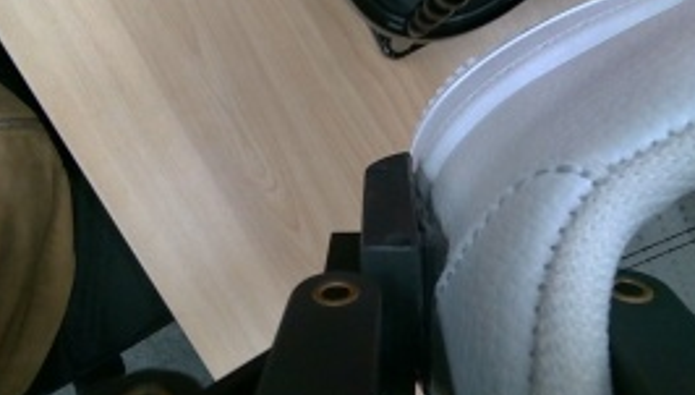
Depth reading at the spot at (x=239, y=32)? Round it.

0.44 m

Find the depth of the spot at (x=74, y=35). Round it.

0.44 m

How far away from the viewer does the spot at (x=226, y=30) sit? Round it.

0.44 m

